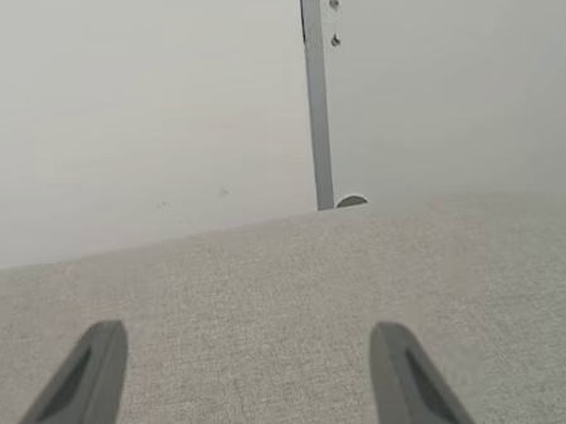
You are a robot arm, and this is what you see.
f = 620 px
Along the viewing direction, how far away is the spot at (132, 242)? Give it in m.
0.646

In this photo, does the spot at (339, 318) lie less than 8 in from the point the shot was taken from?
Nope.

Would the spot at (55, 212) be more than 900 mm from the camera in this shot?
Nope.

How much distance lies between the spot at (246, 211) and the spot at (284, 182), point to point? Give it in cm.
5.0

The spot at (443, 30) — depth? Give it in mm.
696

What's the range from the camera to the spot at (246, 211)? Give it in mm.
663

